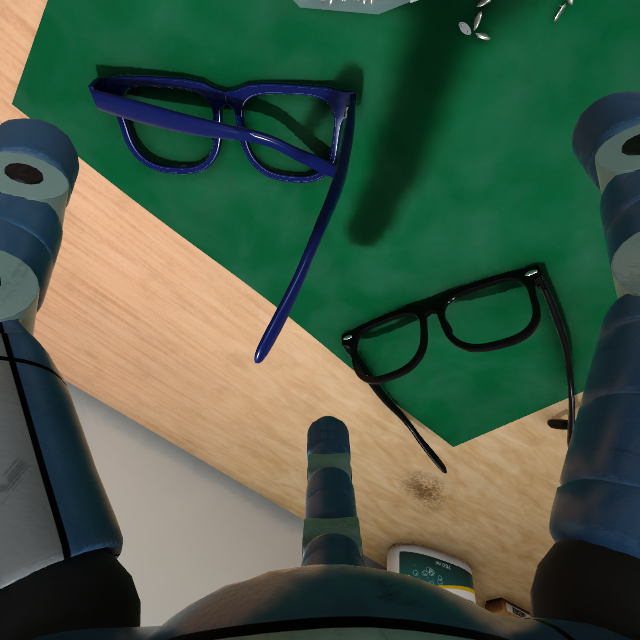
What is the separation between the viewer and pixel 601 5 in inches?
7.36

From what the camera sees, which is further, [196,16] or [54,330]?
[54,330]

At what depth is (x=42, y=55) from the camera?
0.769 feet

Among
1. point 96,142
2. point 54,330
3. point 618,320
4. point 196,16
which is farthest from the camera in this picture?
point 54,330

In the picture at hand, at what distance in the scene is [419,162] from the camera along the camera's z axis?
0.785 feet

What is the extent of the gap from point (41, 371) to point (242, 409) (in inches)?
13.85

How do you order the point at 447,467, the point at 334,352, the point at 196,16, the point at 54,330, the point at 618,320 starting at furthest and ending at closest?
the point at 447,467 > the point at 54,330 > the point at 334,352 > the point at 196,16 > the point at 618,320

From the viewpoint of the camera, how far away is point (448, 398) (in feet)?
1.151

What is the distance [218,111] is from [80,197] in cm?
12.3

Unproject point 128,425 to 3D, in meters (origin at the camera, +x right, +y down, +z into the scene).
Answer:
(-0.204, 0.112, 0.457)

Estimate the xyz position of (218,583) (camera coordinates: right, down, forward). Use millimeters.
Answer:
(-103, 266, 433)

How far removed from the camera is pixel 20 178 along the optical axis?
86 millimetres

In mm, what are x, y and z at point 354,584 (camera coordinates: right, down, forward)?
(2, 19, 31)

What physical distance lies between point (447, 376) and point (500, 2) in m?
0.236

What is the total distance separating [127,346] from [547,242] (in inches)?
13.09

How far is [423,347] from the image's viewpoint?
0.272m

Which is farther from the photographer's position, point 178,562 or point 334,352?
point 178,562

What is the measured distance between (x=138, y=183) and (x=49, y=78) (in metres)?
0.069

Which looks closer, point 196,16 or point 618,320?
point 618,320

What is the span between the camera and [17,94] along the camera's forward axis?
0.820ft

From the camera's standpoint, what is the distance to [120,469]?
42.8 centimetres

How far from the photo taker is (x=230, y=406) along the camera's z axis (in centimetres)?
40.3

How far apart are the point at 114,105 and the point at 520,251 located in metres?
0.243
